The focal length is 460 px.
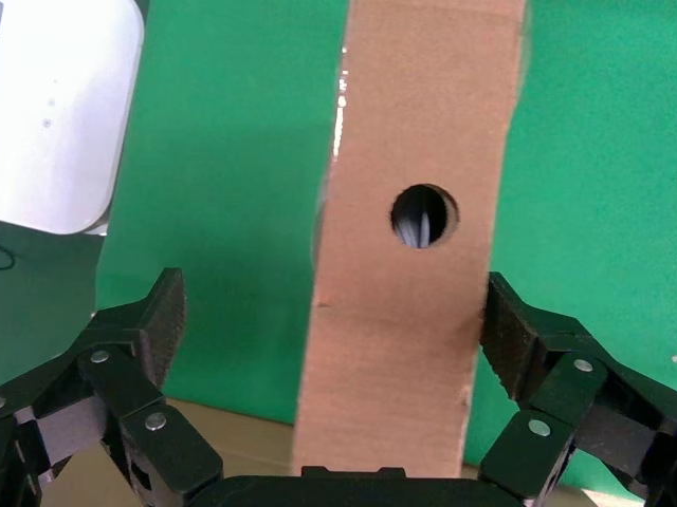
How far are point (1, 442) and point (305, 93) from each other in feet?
0.995

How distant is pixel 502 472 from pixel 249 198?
290 millimetres

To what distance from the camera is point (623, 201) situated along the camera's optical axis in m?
0.333

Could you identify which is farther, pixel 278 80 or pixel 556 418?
pixel 278 80

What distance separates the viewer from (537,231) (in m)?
0.337

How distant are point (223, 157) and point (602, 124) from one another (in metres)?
0.270

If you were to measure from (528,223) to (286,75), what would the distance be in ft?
0.671

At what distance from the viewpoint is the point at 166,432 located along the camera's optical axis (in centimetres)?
7.8

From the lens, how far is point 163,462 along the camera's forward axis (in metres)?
0.072

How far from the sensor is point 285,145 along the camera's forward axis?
0.338 m

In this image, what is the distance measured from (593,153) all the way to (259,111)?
0.239 metres

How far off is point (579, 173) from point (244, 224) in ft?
0.788

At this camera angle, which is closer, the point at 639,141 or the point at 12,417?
the point at 12,417

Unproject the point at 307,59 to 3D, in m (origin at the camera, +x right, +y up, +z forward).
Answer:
(-0.023, 0.141, 0.336)

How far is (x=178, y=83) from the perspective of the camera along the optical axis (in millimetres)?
344

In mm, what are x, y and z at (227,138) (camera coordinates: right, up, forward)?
(-83, 86, 341)

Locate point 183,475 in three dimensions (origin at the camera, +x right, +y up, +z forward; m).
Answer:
(-0.024, -0.035, 0.070)

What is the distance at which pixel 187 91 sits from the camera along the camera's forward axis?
0.344 meters

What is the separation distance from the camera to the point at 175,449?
75 millimetres

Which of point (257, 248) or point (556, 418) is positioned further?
point (257, 248)

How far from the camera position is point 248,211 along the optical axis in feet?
1.116
